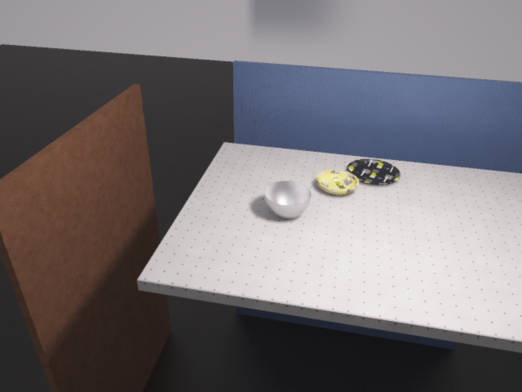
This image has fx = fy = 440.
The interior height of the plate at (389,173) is 0.9 cm.
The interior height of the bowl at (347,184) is 2.2 cm.
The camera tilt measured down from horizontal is 32 degrees.
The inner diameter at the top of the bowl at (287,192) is 10.7 cm.
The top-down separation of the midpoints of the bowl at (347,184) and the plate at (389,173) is 13.7 cm.
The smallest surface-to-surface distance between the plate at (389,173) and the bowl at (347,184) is 1.5 cm.
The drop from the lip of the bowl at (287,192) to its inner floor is 5.3 cm.
